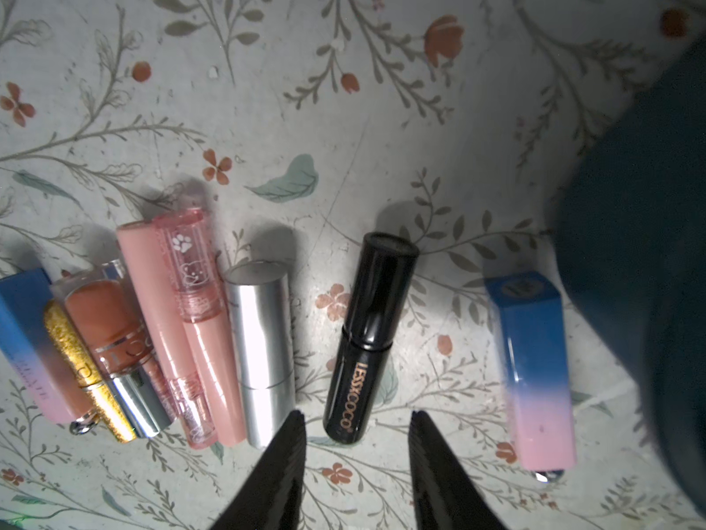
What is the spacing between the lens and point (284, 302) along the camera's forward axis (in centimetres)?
11.2

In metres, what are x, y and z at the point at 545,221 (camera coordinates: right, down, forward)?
(0.067, -0.014, 0.100)

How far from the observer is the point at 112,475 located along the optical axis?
19.5cm

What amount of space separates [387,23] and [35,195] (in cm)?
15.9

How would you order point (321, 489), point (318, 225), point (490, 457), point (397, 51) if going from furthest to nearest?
point (321, 489) > point (490, 457) > point (318, 225) > point (397, 51)

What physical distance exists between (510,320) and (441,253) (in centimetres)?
3.2

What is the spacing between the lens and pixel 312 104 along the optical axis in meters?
0.10

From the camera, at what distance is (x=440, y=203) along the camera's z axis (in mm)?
104

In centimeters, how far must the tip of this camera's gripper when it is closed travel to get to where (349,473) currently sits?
8.3

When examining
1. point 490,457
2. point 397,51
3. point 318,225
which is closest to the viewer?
point 397,51

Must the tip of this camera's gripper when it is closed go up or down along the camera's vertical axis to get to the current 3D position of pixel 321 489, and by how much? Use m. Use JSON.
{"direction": "down", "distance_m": 0.067}

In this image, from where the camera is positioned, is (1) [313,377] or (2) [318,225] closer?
(2) [318,225]

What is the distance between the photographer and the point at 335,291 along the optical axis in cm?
12.3

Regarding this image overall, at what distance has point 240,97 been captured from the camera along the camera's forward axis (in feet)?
0.34

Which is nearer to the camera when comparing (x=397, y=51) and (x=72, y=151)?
(x=397, y=51)

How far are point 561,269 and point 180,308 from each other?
0.14 m

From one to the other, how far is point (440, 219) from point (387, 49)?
54mm

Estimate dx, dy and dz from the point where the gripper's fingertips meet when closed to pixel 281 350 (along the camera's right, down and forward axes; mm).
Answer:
(-31, -18, 21)

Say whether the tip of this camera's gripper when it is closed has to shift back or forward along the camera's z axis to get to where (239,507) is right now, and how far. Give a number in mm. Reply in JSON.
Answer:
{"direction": "back", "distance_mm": 34}

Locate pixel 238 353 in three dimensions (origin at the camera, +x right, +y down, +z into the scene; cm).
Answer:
(-4.4, 3.2, 11.7)

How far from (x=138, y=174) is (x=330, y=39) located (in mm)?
89

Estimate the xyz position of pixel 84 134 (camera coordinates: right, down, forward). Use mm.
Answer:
(-105, -47, 119)

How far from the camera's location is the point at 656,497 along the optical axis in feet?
0.43

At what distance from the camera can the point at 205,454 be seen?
173 mm

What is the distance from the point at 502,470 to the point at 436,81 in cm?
16.0

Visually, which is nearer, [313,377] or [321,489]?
[313,377]

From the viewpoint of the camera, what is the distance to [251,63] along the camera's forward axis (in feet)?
0.33
